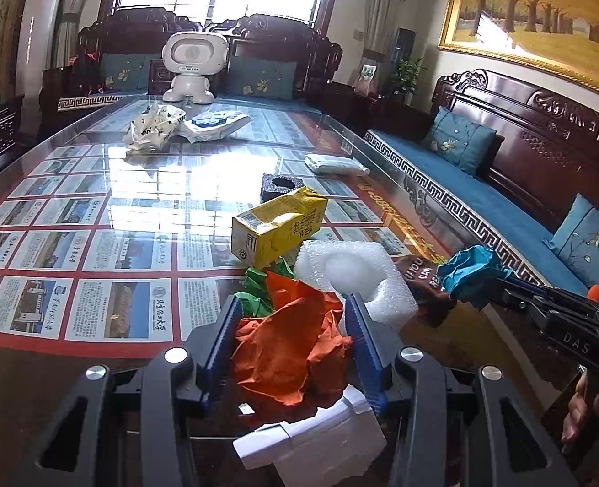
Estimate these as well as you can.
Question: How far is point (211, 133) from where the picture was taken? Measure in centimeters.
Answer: 56.6 centimeters

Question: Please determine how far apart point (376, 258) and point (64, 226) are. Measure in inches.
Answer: 14.1 inches

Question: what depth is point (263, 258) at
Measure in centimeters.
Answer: 27.6 centimeters

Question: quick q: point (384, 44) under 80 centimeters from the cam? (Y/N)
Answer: N

